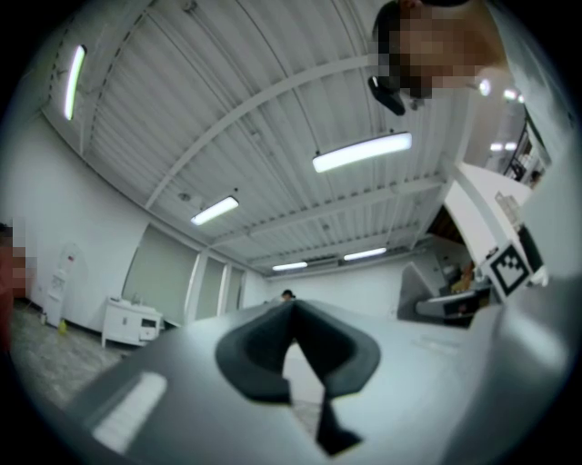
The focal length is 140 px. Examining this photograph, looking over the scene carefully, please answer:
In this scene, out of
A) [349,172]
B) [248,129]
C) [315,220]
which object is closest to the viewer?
[248,129]

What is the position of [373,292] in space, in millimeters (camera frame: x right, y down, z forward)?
(2688, 1989, 3909)

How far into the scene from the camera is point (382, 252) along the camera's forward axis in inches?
162.06

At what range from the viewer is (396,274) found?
3815mm

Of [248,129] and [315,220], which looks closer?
[248,129]

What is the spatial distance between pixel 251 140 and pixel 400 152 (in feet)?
6.710

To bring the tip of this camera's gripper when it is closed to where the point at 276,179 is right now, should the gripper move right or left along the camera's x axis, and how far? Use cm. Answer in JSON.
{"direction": "left", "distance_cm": 22.7}

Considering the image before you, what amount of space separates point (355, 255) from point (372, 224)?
1015 millimetres

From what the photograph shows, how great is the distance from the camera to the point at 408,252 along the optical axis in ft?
11.781

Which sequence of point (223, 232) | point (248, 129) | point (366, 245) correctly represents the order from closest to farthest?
point (248, 129) → point (223, 232) → point (366, 245)

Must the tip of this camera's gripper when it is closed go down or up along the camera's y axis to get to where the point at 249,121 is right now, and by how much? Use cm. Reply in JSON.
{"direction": "up", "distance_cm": 131.0}

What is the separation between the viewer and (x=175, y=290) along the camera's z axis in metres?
2.503

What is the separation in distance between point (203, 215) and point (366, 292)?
5.009m

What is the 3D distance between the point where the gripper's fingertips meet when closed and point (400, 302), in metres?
0.225

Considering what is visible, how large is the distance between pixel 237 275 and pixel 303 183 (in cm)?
393.2

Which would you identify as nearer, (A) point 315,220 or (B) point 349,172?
(B) point 349,172

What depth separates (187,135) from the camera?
1.278m

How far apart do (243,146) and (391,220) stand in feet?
11.042

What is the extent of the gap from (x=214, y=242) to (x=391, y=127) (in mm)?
4315

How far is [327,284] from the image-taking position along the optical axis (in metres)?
4.685

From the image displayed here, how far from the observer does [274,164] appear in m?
1.758

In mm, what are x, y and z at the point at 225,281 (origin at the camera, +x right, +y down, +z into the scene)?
(-2009, 1510, 3814)

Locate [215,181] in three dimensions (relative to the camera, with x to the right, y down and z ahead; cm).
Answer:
(-120.9, -82.8, 194.6)

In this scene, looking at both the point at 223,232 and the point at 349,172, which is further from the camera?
the point at 223,232

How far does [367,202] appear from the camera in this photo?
6.781 ft

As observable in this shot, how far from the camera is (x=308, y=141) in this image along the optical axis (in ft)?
4.850

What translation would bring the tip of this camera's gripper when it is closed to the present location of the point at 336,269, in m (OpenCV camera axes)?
(1.492, 1.188, 4.319)
